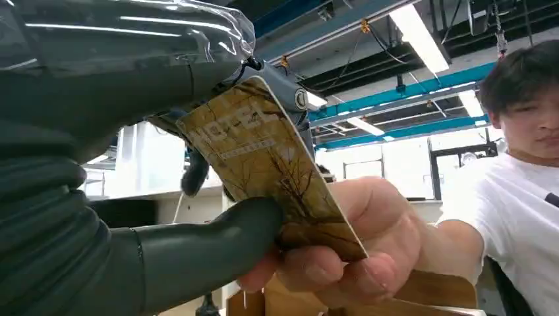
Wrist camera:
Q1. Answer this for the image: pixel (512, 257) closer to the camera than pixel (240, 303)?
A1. No

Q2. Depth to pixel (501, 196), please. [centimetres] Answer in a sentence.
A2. That's 60.0 cm.

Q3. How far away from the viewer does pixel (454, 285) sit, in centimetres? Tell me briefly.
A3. 20.3 cm or so.

